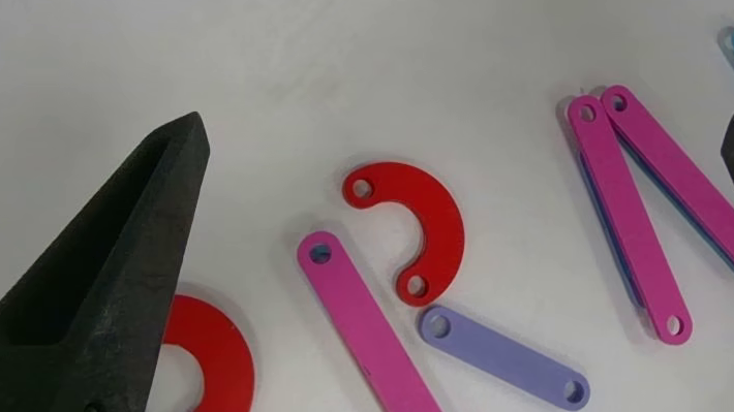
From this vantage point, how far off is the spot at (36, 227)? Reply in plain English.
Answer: The camera is 28.5 centimetres from the spot at (36, 227).
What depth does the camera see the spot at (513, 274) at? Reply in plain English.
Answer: The camera is 31.6 centimetres from the spot at (513, 274).
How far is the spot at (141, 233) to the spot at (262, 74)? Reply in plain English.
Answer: About 22.8 centimetres, straight-line.
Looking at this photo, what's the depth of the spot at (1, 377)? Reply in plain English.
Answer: 7.4 centimetres, roughly.
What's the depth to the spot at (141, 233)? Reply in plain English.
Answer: Somewhere near 9.4 centimetres.
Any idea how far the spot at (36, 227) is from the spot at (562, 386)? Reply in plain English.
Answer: Around 23.7 centimetres.
